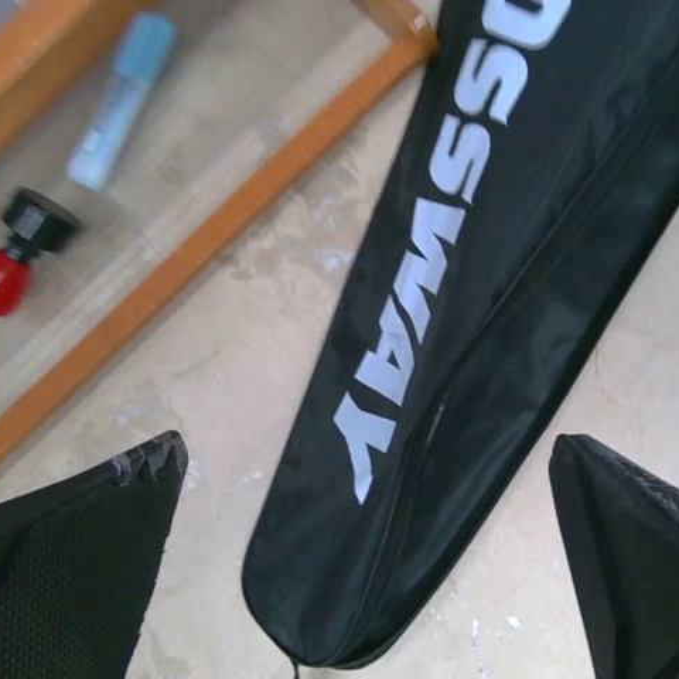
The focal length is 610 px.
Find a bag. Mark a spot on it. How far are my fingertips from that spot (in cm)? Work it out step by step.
Where the fingertips would meet: at (380, 448), depth ≈ 14.8 cm
Bag: at (576, 105), depth ≈ 31.1 cm
Forward = object depth - fingertip depth = 31.1 - 14.8 = 16.3 cm
Right of the fingertips ≈ 9.2 cm
Down from the fingertips ≈ -14.8 cm
Distance = sqrt(forward^2 + right^2 + down^2) = sqrt(16.3^2 + 9.2^2 + (-14.8)^2) = 23.9 cm
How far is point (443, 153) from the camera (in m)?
0.338
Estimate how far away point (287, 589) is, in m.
0.335
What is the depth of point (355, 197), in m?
0.380
